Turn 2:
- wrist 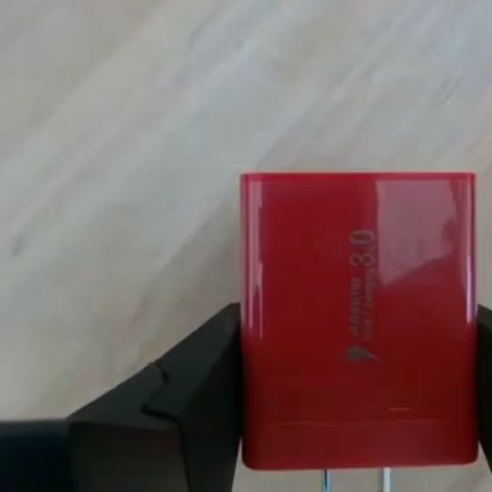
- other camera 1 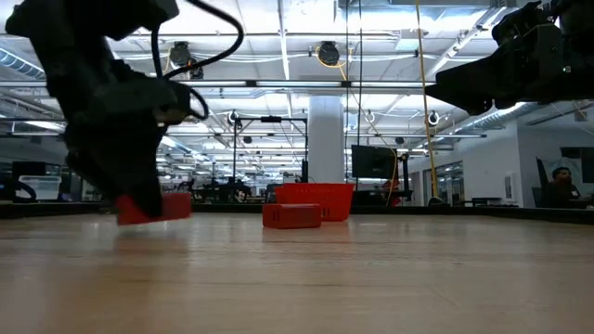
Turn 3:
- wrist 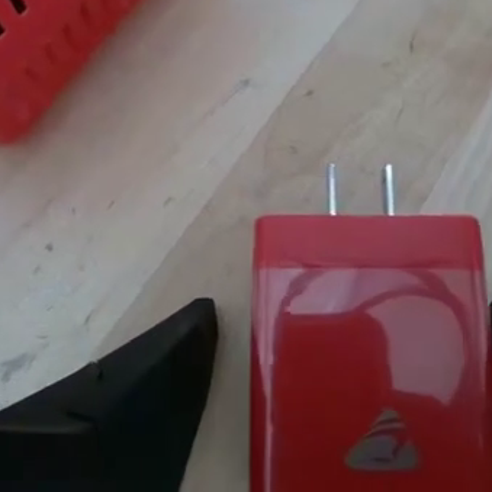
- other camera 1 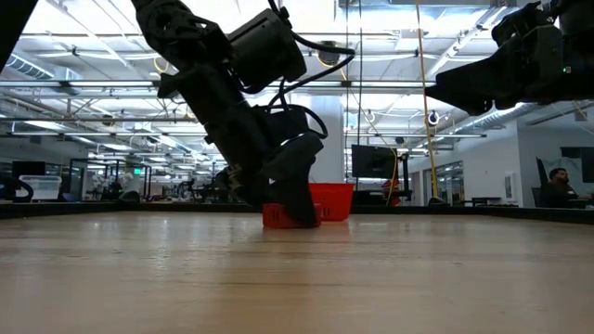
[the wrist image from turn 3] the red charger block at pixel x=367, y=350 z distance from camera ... 90 mm
